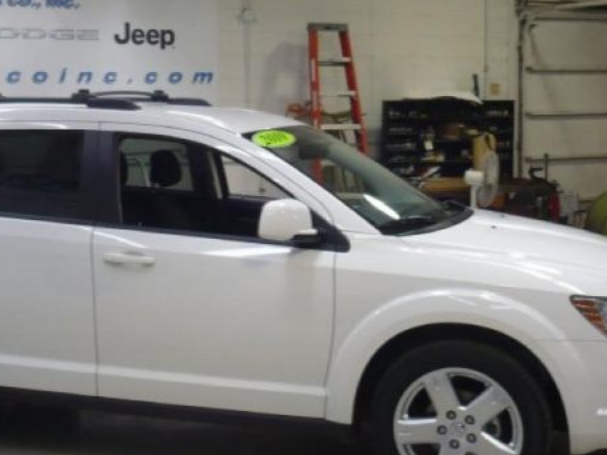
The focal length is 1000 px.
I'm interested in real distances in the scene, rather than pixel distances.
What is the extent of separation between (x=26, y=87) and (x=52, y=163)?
13.5ft

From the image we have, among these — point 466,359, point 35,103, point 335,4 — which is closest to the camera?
point 466,359

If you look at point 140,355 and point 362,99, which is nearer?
point 140,355

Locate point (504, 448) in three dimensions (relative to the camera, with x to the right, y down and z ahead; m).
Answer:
(0.82, 0.90, 4.23)

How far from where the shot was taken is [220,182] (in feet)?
17.3

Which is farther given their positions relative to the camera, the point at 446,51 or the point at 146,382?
the point at 446,51

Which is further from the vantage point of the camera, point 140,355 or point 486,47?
point 486,47

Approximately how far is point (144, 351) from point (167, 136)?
1.01 metres

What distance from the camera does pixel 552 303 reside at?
13.7 ft

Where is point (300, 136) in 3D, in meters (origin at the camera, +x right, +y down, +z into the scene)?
(-0.01, -0.46, 5.07)

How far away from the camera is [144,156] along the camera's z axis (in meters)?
4.92

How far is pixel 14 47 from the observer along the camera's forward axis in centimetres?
853

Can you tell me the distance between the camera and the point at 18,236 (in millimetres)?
4649

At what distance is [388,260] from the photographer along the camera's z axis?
4287 mm

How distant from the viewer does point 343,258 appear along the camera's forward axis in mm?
4325

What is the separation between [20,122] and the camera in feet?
15.9

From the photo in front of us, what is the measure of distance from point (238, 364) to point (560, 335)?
1362mm

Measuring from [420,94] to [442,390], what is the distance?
6801 mm

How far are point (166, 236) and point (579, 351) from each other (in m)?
1.83

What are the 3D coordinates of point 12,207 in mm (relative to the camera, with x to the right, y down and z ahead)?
(-1398, -94, 4747)

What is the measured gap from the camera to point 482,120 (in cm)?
1044

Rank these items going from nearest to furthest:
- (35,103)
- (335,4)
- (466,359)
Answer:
(466,359) → (35,103) → (335,4)

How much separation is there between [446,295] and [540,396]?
550mm
